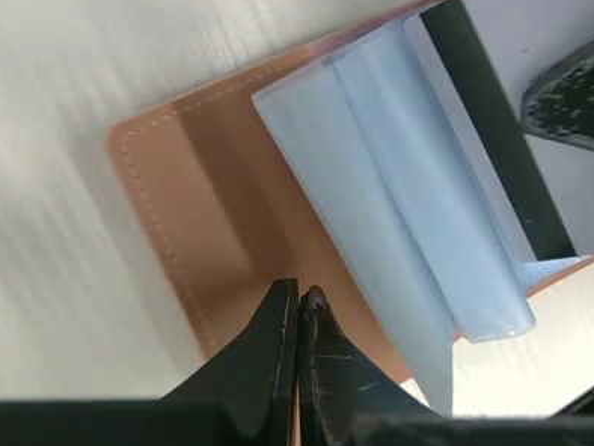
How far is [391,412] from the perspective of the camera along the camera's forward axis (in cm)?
7.5

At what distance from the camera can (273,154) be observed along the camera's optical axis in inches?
6.33

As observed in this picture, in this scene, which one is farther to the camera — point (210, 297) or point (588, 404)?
point (588, 404)

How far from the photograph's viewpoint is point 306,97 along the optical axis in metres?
0.16

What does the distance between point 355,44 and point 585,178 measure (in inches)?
2.80

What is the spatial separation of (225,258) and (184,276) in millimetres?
12

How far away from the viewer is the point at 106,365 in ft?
0.52

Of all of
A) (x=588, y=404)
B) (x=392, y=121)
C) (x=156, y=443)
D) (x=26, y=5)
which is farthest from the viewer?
(x=588, y=404)

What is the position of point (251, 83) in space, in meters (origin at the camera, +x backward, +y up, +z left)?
(-0.157, 0.037, 0.012)

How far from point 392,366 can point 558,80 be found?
0.318ft

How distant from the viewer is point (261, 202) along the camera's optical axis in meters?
0.16

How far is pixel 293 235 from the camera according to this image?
0.547 ft

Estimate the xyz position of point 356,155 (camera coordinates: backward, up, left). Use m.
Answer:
(-0.162, 0.018, -0.016)

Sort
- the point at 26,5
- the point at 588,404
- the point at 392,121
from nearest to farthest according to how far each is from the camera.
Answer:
the point at 26,5
the point at 392,121
the point at 588,404

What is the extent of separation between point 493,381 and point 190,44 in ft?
0.49

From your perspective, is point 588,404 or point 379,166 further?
point 588,404

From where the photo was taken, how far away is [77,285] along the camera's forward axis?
0.503ft

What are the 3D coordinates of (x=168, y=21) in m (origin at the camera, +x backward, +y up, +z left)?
(-0.149, 0.051, 0.033)

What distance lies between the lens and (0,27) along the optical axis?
13.7cm

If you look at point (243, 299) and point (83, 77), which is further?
point (243, 299)

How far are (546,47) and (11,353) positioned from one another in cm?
15.6

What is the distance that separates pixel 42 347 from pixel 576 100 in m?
0.15

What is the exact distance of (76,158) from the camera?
148 millimetres
